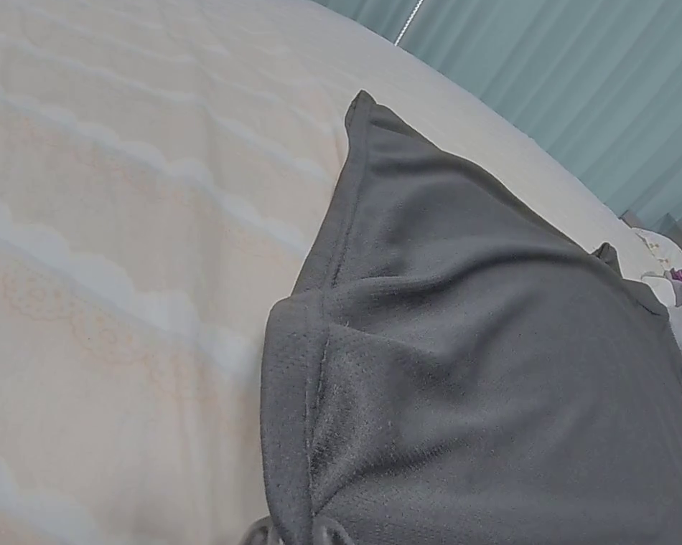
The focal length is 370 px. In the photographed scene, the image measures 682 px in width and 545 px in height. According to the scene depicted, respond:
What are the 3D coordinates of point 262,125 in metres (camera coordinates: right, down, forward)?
(-0.053, -0.105, 0.255)

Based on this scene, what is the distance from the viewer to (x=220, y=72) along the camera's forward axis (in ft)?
0.964

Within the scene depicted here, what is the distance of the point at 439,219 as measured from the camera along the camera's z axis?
270 mm

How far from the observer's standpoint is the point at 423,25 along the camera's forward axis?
136.4 centimetres

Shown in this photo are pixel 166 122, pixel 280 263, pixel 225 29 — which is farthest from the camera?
pixel 225 29

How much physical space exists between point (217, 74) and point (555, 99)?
5.200ft

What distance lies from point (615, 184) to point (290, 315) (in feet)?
6.425

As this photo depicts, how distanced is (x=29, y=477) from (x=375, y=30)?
5.671ft

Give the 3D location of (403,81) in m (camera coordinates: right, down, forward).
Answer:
(0.116, -0.345, 0.647)

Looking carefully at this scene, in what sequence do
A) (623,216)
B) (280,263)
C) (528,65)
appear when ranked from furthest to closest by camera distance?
(623,216), (528,65), (280,263)

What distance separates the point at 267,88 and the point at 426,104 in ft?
1.176

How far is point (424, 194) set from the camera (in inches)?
11.00

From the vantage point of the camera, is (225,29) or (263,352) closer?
(263,352)

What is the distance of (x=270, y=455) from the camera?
101mm

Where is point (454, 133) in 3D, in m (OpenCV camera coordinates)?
(0.162, -0.200, 0.521)

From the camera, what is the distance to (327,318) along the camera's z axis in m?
0.150

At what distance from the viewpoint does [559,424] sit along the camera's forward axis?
0.194m

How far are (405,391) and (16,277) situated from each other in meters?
0.152

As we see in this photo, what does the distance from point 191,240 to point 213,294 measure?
2.9cm

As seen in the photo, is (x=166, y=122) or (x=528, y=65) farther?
(x=528, y=65)

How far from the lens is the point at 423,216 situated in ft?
0.851

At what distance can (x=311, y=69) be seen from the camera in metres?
0.414

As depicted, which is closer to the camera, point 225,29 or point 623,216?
point 225,29
